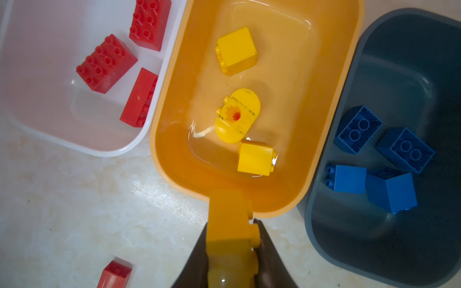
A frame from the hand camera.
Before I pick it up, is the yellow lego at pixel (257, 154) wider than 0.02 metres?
yes

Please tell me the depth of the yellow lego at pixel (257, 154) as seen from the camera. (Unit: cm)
I'd estimate 18.9 centimetres.

